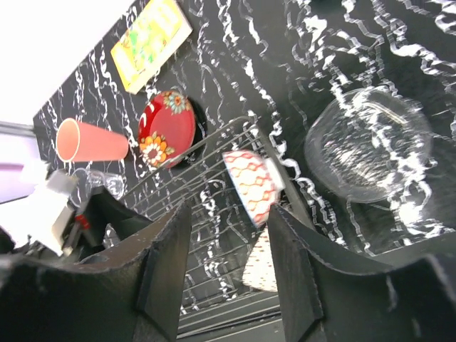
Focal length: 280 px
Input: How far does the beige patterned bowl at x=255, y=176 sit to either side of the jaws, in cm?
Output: Right 3.3 cm.
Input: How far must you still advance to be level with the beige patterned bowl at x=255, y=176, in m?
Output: 0.142 m.
